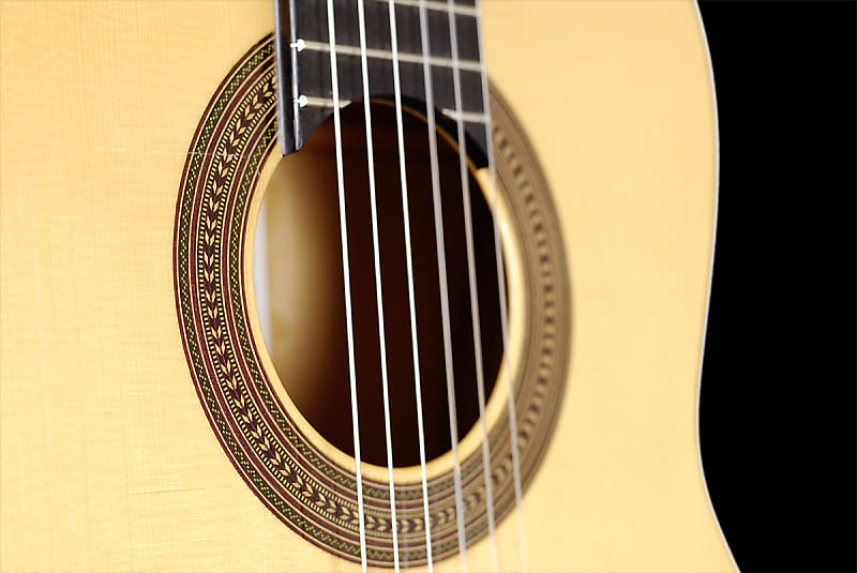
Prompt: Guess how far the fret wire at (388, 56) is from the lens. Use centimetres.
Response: 28.5 centimetres

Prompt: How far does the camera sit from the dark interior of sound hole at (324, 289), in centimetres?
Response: 31.4 centimetres

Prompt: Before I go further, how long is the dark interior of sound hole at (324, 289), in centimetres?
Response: 8.6 centimetres

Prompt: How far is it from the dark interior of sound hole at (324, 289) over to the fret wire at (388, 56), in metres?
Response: 0.061 metres

